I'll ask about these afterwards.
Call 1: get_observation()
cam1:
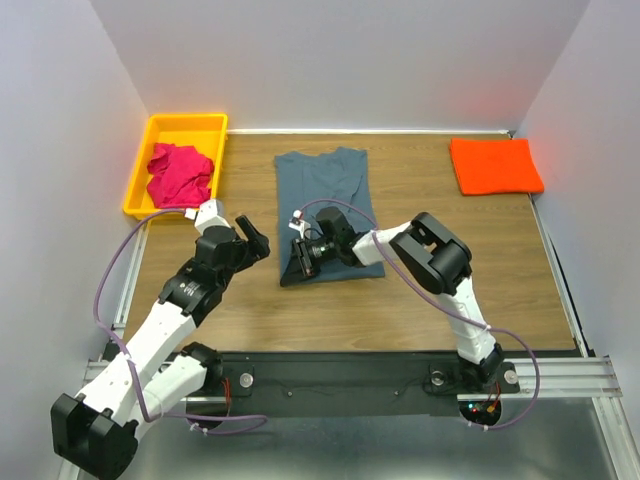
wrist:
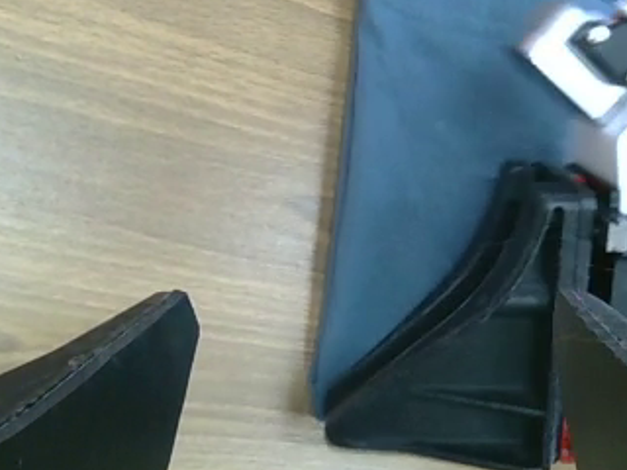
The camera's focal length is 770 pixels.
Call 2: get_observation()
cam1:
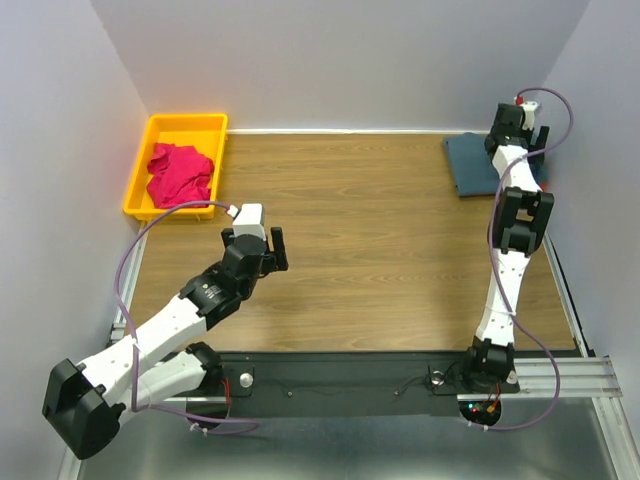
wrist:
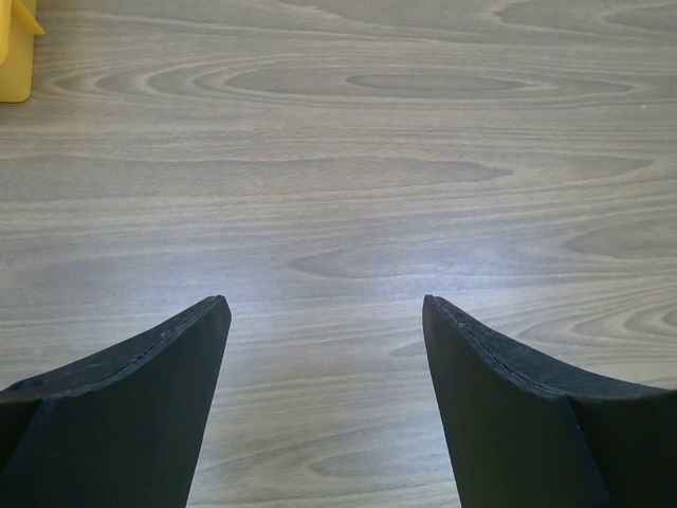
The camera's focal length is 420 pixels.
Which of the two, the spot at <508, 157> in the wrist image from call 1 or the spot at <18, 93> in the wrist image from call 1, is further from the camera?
The spot at <508, 157> in the wrist image from call 1.
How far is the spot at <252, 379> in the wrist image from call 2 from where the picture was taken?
274 millimeters.
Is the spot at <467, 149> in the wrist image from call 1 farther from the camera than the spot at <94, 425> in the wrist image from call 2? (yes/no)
Yes.
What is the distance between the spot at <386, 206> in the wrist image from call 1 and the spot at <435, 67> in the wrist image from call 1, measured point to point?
64 millimeters.
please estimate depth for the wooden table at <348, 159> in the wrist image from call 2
316 millimeters.
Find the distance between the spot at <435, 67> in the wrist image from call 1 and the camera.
321 millimeters.
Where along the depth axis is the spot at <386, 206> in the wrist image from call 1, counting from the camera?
310 millimeters.
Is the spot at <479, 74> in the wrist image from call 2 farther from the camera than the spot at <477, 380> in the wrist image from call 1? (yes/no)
Yes.
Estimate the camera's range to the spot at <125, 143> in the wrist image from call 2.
294 millimeters.
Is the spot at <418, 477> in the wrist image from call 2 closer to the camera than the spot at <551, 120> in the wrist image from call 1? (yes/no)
Yes.
